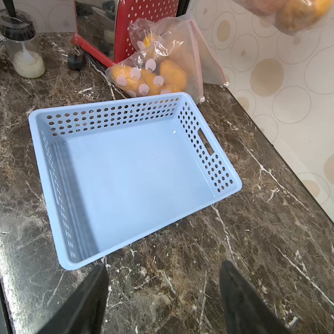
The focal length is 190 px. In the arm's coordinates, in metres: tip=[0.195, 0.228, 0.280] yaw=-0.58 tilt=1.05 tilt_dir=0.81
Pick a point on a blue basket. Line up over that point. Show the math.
Blue basket: pixel (110, 104)
Where the gripper would land: (117, 285)
Offset right in the image ≈ -0.061 m
Offset up in the image ≈ 0.288 m
Image right, in the arm's axes = (cos(yaw), sin(yaw)) = (cos(-0.58), sin(-0.58)) = (0.836, -0.548)
Image up, in the arm's axes = (-sin(yaw), cos(yaw)) = (0.548, 0.836)
Move = offset right × image right + offset up × image up = -0.061 × (0.836, -0.548) + 0.288 × (0.548, 0.836) = (0.107, 0.274) m
New position = tip + move = (0.195, 0.228) + (0.107, 0.274) = (0.302, 0.502) m
Distance to move = √(0.107² + 0.274²) = 0.294 m
Lined up already (within 0.02 m)? 0.294 ≥ 0.02, so no
